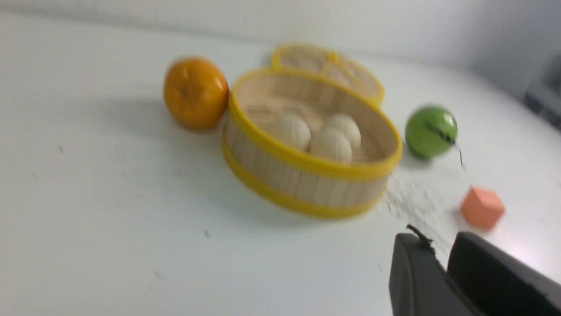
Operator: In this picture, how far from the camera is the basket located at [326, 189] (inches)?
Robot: approx. 17 in
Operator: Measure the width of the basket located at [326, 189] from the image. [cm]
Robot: approx. 20 cm
